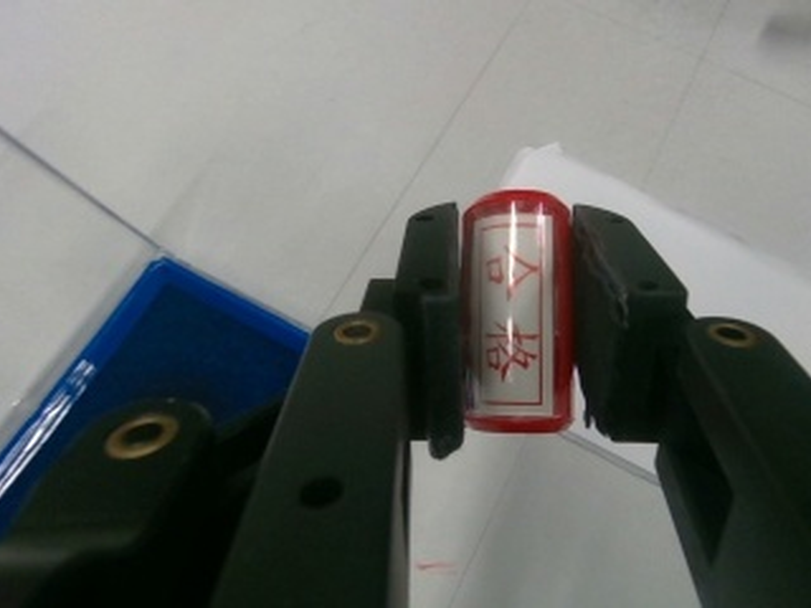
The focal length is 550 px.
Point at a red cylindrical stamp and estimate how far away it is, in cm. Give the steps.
Location: (515, 221)
Endpoints: (517, 191), (517, 431)
Size in pixels = 431 − 191 = 240 px
True size ≈ 4.6 cm
Depth = focal length × true size ÷ size in pixels = 550 × 4.6 ÷ 240 = 10.5 cm
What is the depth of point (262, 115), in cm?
24.5
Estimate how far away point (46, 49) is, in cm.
24.9
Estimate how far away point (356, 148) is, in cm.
24.2
